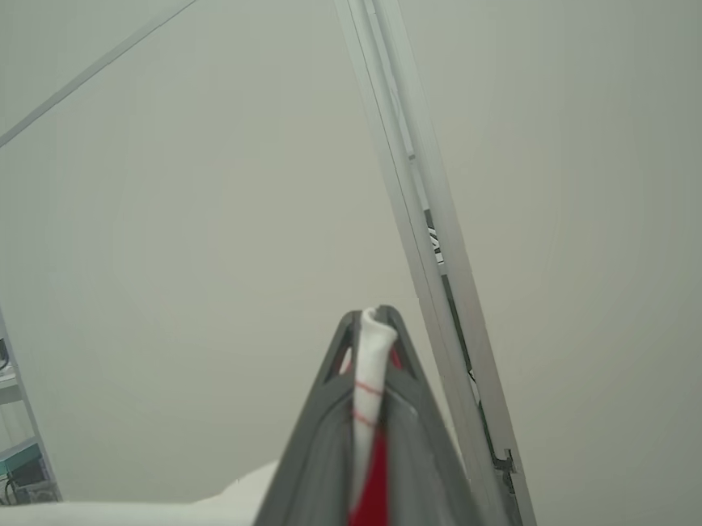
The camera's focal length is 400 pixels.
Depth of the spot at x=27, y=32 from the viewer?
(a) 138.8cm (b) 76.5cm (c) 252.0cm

(b) 76.5cm

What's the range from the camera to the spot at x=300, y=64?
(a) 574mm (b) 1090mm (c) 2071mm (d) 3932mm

(a) 574mm

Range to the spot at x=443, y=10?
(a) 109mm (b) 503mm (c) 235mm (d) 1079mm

(b) 503mm

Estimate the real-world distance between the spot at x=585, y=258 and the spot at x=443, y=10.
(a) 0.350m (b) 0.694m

(a) 0.350m

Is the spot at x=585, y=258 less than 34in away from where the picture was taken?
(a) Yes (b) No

(a) Yes

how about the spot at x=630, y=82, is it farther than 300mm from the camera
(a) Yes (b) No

(a) Yes

